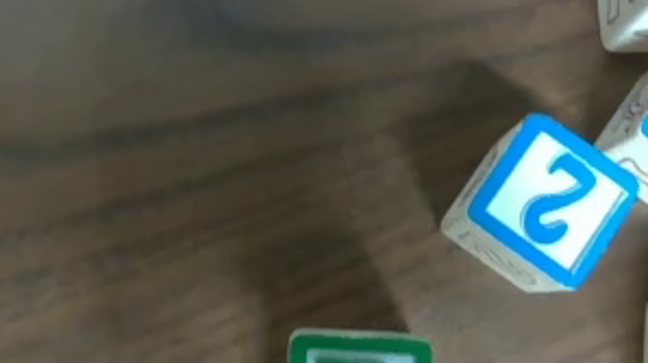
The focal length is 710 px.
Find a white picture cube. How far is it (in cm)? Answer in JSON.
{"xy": [542, 207], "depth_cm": 15.4}
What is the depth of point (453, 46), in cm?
19.2
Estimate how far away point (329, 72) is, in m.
0.189
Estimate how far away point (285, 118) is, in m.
0.186
